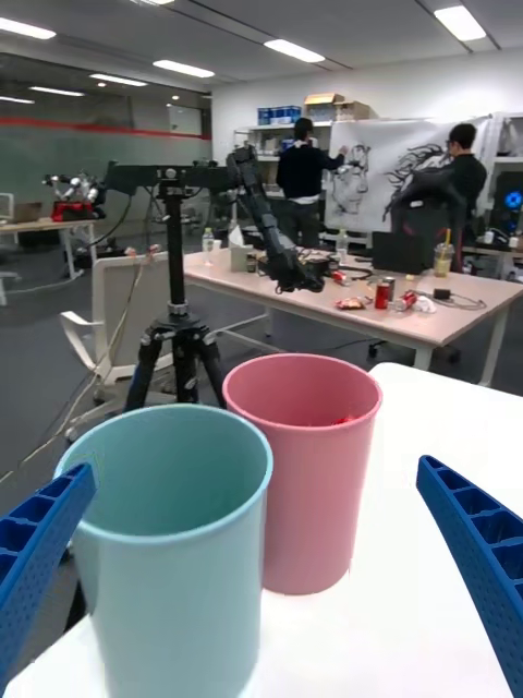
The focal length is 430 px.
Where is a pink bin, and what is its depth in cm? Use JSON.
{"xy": [302, 479], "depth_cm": 39.6}
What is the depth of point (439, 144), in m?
5.416
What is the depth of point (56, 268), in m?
5.423
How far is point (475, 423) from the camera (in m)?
0.787
